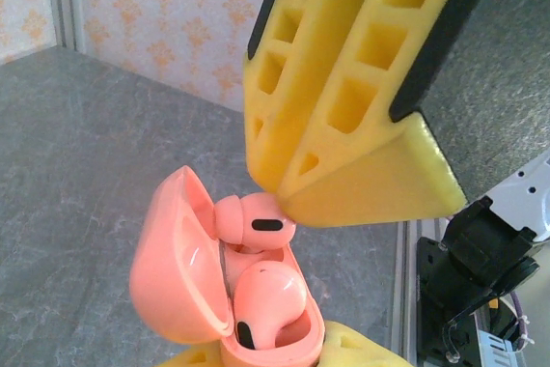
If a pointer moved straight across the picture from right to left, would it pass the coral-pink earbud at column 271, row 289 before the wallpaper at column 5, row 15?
yes

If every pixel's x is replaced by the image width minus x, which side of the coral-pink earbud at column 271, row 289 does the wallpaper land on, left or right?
right

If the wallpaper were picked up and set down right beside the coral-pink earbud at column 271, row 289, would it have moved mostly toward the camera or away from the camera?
toward the camera

